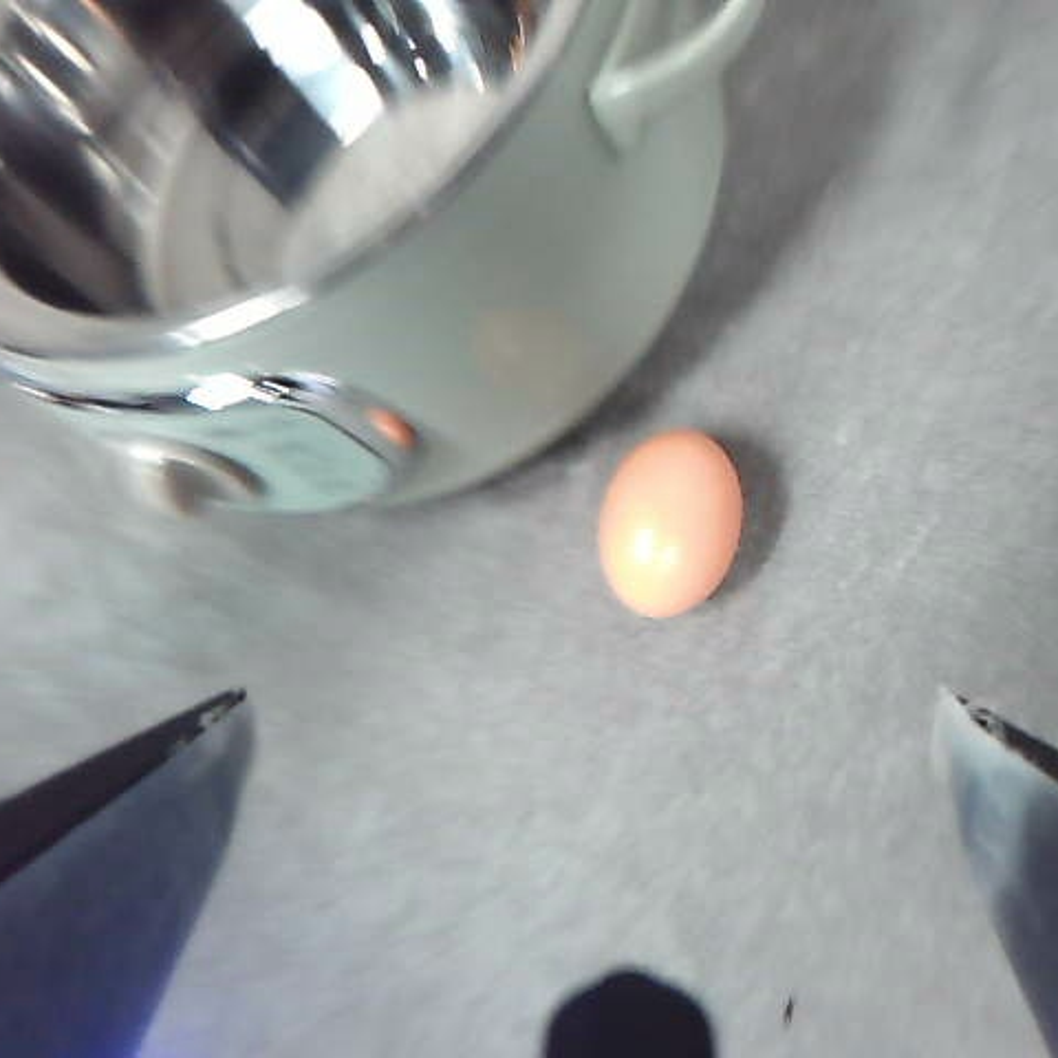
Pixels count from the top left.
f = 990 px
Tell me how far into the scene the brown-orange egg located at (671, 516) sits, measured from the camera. about 293 mm
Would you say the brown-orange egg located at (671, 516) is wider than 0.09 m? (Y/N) N
